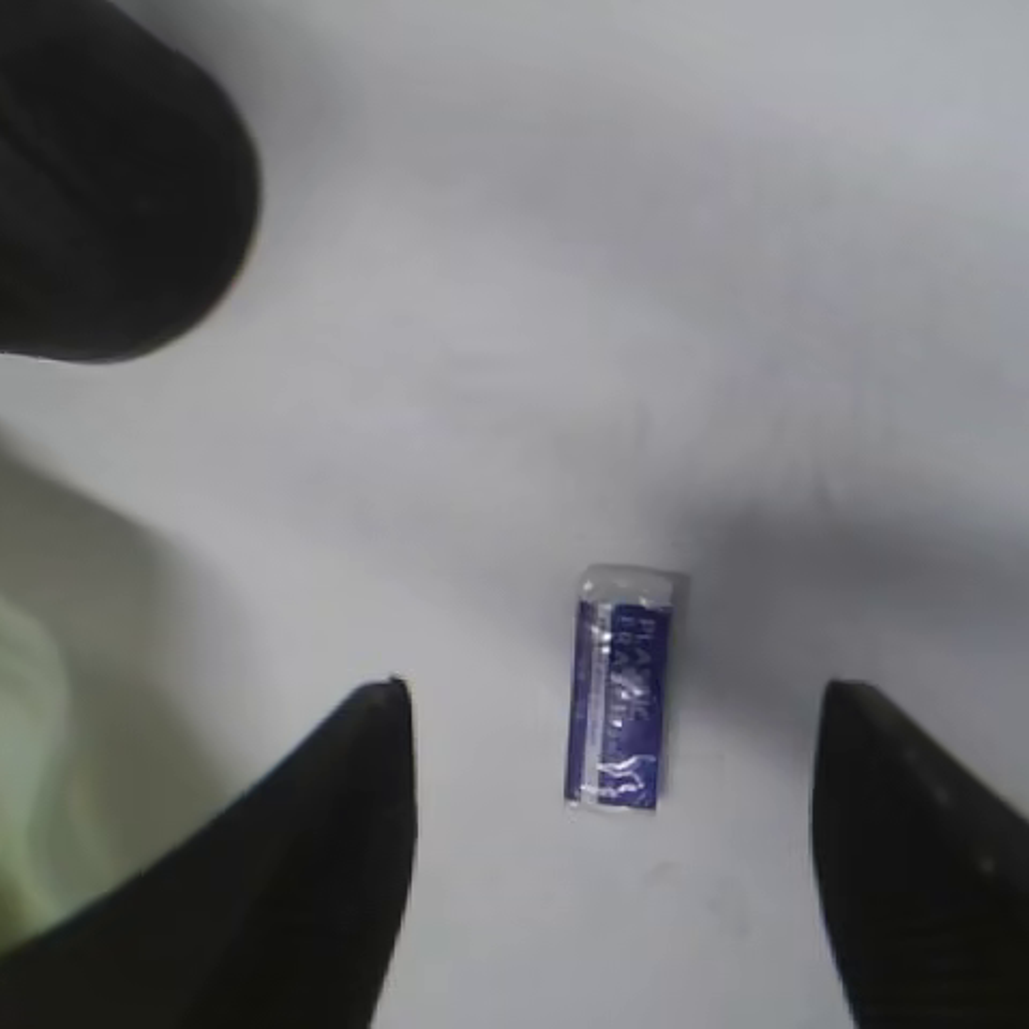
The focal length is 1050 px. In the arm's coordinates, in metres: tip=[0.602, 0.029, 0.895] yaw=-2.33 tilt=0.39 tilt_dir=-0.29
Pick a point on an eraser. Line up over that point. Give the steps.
Eraser: pixel (624, 689)
Spot straight below the gripper: (701, 618)
Gap right in the picture: about -0.015 m
Gap up in the picture: about -0.014 m
Picture right, in the arm's axes = (cos(yaw), sin(yaw)) = (cos(-2.33), sin(-2.33)) = (-0.688, -0.725)
Picture up, in the arm's axes = (-sin(yaw), cos(yaw)) = (0.725, -0.688)
Move = gap right * picture right + gap up * picture up = -0.015 * (-0.688, -0.725) + (-0.014) * (0.725, -0.688) = (0.000, 0.021) m
Target = tip + move = (0.602, 0.029) + (0.000, 0.021) = (0.602, 0.050) m
Length of the move = sqrt(0.000^2 + 0.021^2) = 0.021 m
Lined up before the move (within 0.02 m)? 0.021 >= 0.02, so no
